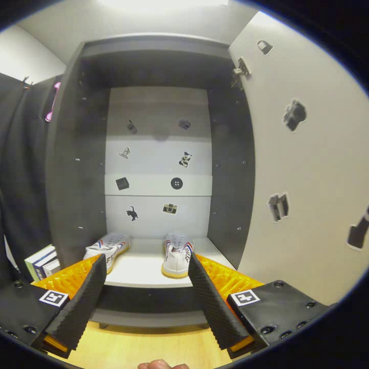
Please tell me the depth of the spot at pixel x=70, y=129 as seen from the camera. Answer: 10.0in.
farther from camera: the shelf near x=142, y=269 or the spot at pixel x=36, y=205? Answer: The spot at pixel x=36, y=205.
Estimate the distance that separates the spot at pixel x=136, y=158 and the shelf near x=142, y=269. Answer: 14.6in.
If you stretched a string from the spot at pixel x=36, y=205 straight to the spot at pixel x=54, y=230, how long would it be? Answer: 22.3in.
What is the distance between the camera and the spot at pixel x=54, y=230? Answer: 7.9in.
